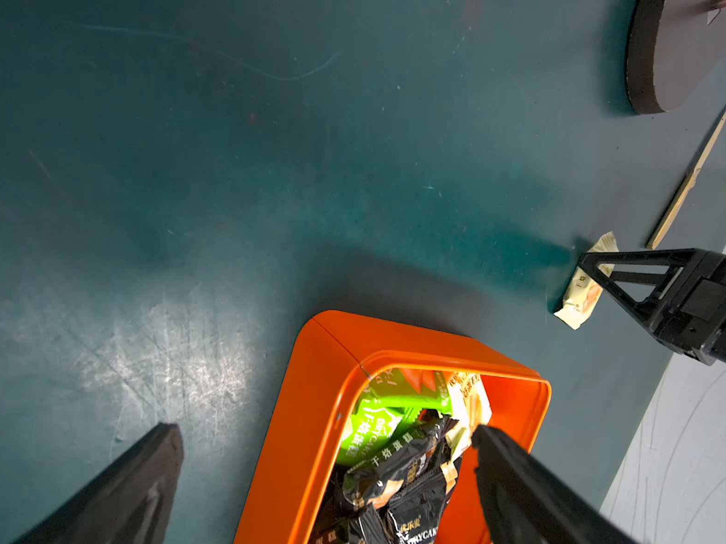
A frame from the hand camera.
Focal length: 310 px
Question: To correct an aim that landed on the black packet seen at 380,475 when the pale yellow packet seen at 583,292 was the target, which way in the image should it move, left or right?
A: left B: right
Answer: B

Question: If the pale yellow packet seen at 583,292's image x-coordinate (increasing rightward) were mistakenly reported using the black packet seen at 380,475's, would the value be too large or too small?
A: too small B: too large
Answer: A

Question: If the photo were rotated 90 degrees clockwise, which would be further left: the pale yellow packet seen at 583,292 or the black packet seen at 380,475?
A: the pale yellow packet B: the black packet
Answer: B

